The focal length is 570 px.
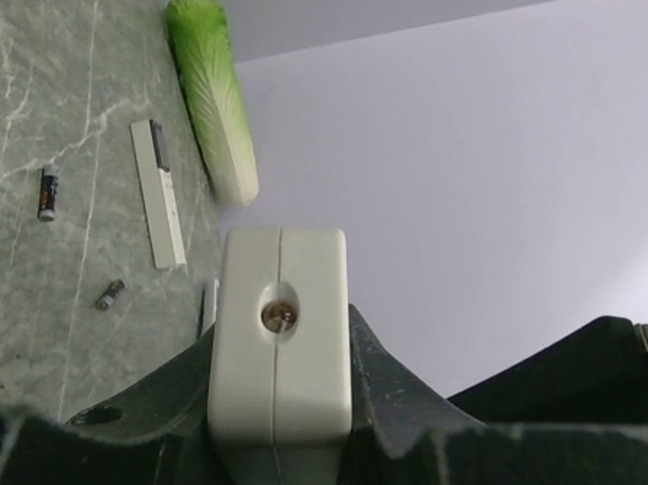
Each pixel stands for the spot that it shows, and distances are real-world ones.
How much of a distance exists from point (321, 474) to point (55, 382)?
0.337 m

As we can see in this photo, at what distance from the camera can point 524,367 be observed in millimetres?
196

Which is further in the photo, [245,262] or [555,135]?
[555,135]

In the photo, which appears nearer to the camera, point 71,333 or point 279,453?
point 279,453

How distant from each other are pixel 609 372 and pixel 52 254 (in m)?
0.354

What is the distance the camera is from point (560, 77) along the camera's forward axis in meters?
0.915

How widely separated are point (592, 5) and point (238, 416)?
3.467ft

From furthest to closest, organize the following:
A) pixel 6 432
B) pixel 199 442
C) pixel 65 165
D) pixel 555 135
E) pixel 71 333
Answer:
pixel 555 135
pixel 65 165
pixel 71 333
pixel 199 442
pixel 6 432

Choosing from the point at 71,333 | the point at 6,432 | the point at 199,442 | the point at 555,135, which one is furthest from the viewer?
the point at 555,135

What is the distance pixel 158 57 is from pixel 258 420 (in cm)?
72.1

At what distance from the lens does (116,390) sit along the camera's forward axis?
447 mm

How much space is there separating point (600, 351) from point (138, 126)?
1.682 ft

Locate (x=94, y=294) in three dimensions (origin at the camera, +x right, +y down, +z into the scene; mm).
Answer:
(-180, 41, 443)

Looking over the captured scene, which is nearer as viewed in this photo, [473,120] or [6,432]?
[6,432]

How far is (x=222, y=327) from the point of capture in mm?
80

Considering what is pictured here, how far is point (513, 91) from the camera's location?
917mm

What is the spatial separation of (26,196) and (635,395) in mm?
363

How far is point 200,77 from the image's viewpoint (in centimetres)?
77.4

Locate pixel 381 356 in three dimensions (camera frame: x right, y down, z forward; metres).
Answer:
(0.011, 0.022, 0.107)

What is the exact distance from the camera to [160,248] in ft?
1.898

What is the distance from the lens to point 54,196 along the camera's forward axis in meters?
0.395

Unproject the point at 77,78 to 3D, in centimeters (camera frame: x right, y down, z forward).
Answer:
(-21.0, -14.0, 48.1)

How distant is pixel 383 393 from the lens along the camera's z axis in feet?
0.294
